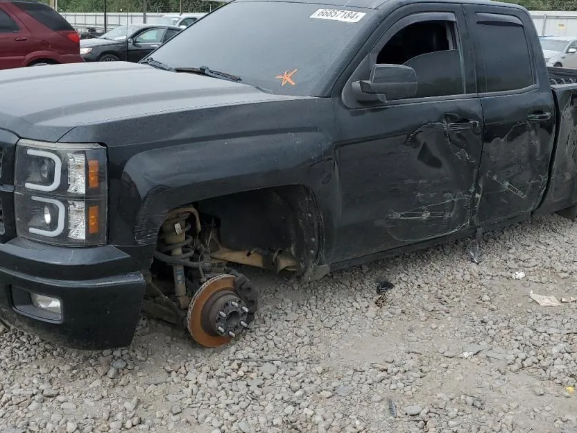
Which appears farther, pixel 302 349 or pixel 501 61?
pixel 501 61

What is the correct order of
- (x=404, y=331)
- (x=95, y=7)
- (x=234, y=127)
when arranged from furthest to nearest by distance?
(x=95, y=7), (x=404, y=331), (x=234, y=127)

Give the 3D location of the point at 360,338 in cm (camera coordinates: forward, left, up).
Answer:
(397, -41, -69)

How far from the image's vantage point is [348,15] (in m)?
4.06

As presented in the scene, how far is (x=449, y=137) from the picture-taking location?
13.9 ft

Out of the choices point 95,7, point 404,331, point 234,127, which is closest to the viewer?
point 234,127

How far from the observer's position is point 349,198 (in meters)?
3.82

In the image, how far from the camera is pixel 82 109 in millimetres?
3061

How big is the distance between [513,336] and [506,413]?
84cm

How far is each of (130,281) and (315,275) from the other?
121cm

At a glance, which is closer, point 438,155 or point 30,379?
point 30,379

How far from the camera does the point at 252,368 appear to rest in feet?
11.7

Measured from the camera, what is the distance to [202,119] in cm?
317

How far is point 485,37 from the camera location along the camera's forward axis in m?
4.61

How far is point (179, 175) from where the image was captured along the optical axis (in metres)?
3.05

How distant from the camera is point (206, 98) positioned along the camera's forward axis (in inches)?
134

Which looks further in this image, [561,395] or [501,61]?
[501,61]

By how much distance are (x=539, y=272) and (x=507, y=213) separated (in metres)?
0.52

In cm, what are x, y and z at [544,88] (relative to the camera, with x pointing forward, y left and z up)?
(497, -186, 93)

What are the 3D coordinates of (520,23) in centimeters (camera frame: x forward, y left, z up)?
(496, -169, 141)

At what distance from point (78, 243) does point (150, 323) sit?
3.54 feet

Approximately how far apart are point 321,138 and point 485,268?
2.08 metres

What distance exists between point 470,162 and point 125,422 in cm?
264
